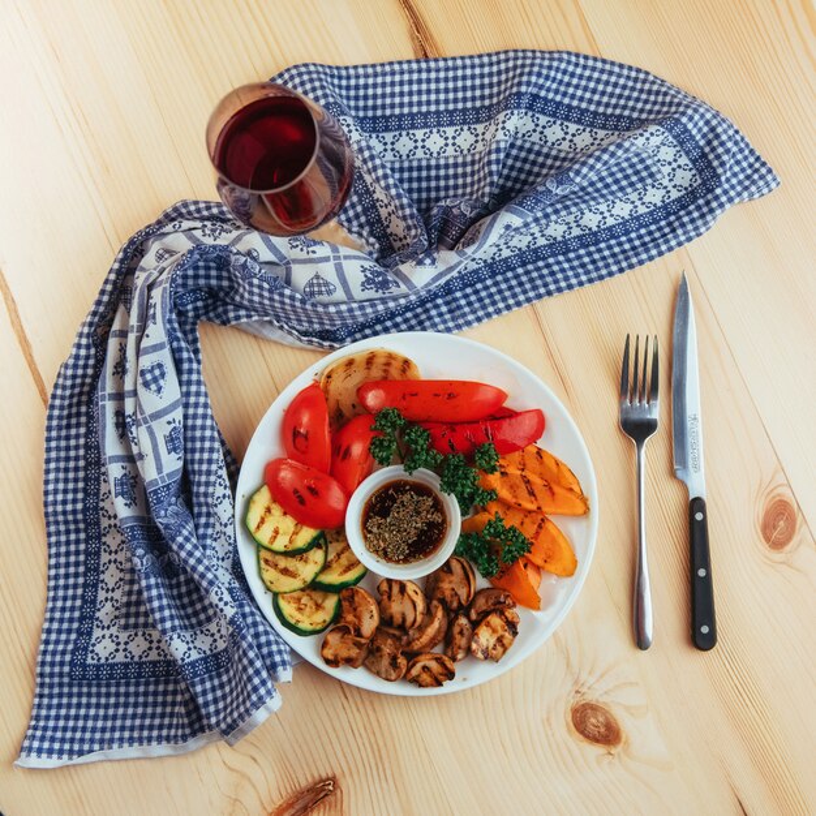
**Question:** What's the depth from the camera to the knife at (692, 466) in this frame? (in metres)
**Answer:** 0.872 metres

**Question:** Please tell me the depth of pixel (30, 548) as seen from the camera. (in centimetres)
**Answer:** 87.1 centimetres

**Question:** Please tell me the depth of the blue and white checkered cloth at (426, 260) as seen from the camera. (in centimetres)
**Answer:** 87.0 centimetres

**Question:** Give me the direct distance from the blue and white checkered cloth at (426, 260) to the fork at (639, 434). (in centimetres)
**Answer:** 17.6 centimetres

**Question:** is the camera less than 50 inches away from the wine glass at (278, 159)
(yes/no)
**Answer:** Yes

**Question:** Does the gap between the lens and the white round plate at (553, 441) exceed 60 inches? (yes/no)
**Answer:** No

